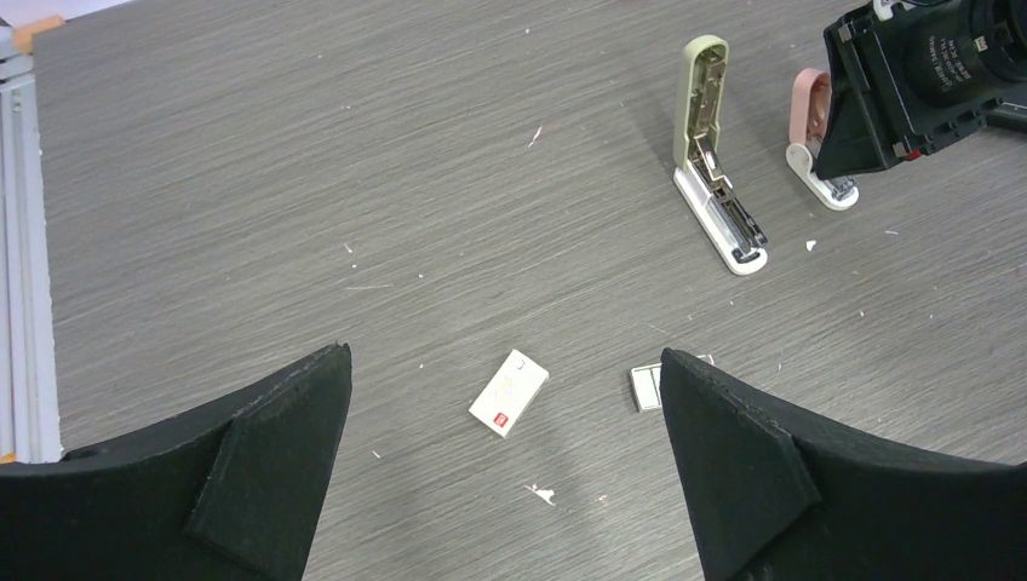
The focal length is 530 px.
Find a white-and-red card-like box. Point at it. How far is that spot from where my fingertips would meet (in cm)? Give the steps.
Where the fingertips would meet: at (504, 356), depth ≈ 14.9 cm
White-and-red card-like box: at (509, 392), depth ≈ 36.4 cm
Ahead = object depth - fingertip depth = 36.4 - 14.9 = 21.5 cm
Right of the fingertips ≈ 0.0 cm
Down from the fingertips ≈ 5.1 cm
Distance = sqrt(ahead^2 + right^2 + down^2) = sqrt(21.5^2 + 0.0^2 + 5.1^2) = 22.1 cm
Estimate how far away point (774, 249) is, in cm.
40.8
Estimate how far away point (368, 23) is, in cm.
51.3
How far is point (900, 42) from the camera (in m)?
0.309
